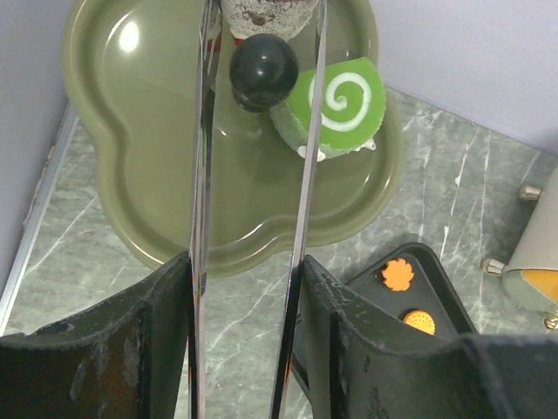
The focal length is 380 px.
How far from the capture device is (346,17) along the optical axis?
22.3 centimetres

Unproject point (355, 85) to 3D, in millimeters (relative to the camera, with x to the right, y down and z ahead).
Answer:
(40, -66, 201)

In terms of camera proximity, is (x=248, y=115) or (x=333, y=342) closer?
(x=333, y=342)

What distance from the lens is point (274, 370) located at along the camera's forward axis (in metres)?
0.467

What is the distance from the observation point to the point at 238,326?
0.460m

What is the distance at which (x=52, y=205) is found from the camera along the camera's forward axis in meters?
0.415

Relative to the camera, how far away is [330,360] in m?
0.081

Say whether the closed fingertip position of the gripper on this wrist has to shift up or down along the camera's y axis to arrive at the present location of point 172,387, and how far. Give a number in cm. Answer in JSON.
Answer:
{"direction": "down", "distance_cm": 3.4}

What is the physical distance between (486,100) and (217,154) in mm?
446

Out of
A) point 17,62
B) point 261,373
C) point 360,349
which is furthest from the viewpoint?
point 261,373

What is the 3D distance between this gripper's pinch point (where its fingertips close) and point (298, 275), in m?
0.023

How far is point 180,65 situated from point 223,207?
0.272ft

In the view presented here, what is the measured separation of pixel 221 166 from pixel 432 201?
0.405 metres

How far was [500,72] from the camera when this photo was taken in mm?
451

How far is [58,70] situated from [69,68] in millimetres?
261

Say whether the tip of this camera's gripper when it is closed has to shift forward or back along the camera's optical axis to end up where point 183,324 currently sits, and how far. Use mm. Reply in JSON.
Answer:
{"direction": "back", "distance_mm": 24}

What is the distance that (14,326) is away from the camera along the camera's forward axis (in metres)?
0.398

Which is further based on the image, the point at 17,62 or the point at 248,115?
the point at 17,62

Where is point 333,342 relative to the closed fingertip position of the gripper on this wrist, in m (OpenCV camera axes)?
(0.024, 0.009, -0.070)

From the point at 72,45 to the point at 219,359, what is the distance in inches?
14.77

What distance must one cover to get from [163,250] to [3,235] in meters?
0.296

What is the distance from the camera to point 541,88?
0.457 meters

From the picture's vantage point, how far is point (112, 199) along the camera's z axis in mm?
195

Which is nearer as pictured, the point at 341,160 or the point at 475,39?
the point at 341,160

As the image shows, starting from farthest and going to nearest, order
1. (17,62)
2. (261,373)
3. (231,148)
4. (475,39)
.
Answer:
(261,373) > (475,39) > (17,62) > (231,148)

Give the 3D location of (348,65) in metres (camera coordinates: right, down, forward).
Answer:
(0.036, -0.076, 0.200)

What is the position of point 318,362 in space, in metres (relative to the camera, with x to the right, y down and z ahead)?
(0.010, 0.039, 0.097)
